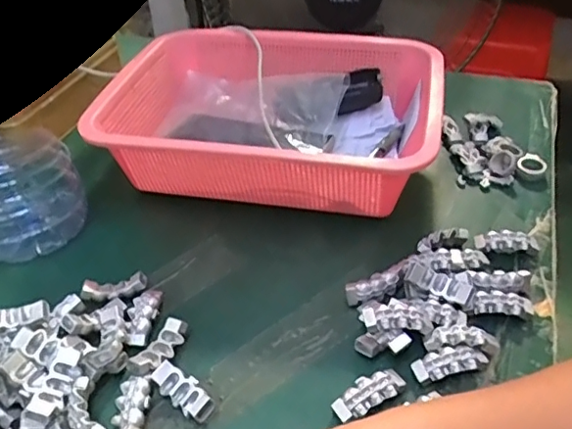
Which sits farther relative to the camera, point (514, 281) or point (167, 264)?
point (167, 264)

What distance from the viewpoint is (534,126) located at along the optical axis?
0.564m

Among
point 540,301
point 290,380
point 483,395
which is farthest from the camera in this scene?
point 540,301

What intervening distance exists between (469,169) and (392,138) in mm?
78

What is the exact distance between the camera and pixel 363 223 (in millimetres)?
486

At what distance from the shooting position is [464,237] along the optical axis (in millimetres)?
439

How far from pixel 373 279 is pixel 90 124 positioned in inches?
10.49

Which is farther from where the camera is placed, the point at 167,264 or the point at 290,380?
the point at 167,264

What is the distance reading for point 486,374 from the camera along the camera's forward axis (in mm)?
360

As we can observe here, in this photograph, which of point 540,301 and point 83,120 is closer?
point 540,301

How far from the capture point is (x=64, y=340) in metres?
0.372

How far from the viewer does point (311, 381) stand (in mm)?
365

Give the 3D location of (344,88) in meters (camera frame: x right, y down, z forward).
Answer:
(0.055, -0.118, 0.519)

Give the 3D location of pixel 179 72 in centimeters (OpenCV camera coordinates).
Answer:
(-11.6, -15.4, 60.1)

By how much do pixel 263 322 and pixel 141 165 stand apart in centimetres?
17.6

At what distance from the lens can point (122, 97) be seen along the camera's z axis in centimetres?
51.8

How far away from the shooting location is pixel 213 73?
1.994 ft

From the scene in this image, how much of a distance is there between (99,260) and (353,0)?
0.427 m

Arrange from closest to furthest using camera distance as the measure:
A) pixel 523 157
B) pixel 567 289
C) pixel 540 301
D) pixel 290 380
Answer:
pixel 290 380 < pixel 540 301 < pixel 523 157 < pixel 567 289

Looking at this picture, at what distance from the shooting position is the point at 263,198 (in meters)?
0.485

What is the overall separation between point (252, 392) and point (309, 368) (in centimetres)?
4.1

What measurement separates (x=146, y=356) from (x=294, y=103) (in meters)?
0.269

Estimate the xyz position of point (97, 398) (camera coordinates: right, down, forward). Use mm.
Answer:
(-123, 120, 361)
